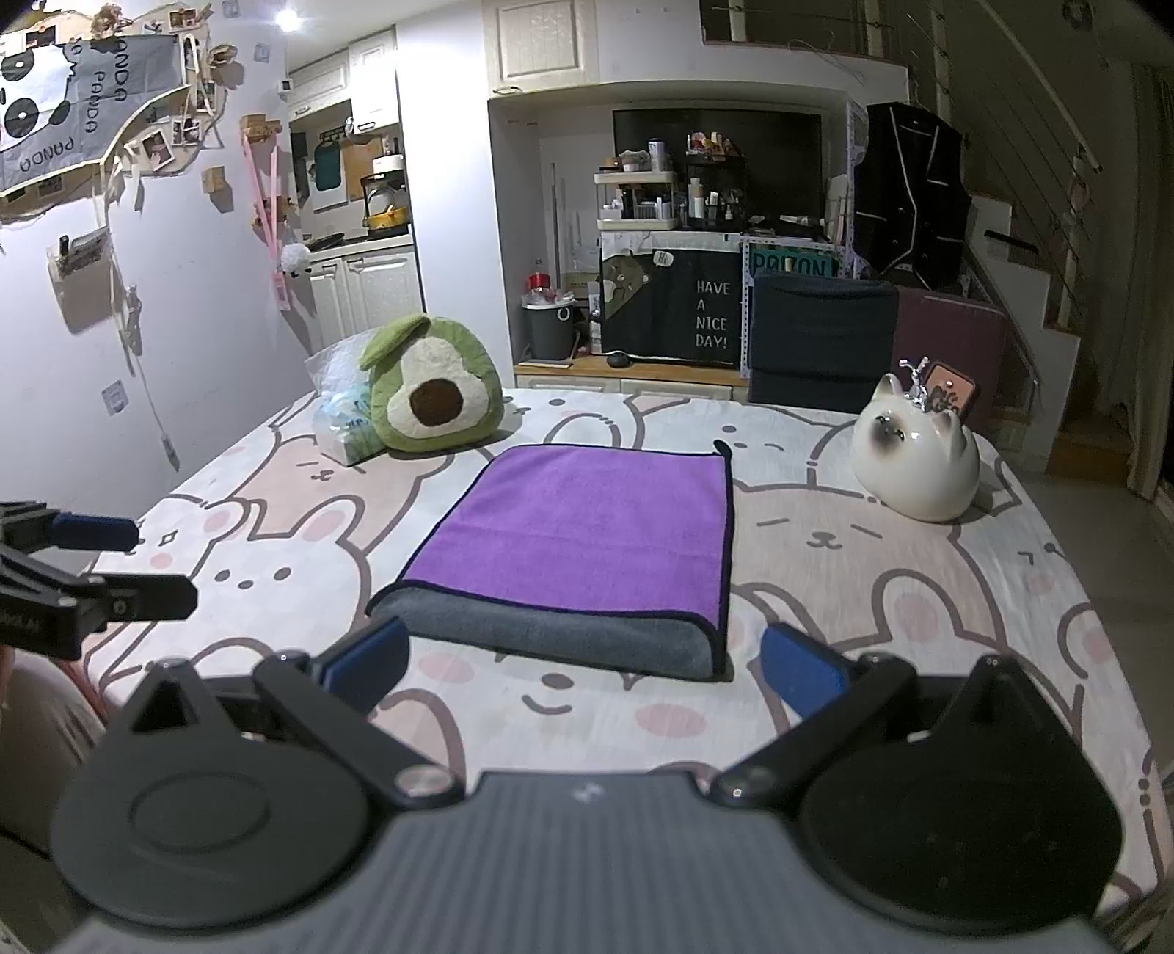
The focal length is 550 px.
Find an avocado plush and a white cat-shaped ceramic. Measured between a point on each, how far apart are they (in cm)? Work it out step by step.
Avocado plush: pixel (434, 379), depth ~ 67.6 cm
White cat-shaped ceramic: pixel (915, 459), depth ~ 49.6 cm
Difference in the image plane ~ 55.3 cm
Depth difference = 67.6 - 49.6 = 18.0 cm
Distance = sqrt(difference in the image plane**2 + depth difference**2) = sqrt(55.3**2 + 18.0**2) = 58.2 cm
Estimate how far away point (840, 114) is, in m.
1.58
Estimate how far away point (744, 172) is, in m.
1.97
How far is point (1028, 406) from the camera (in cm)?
181.5
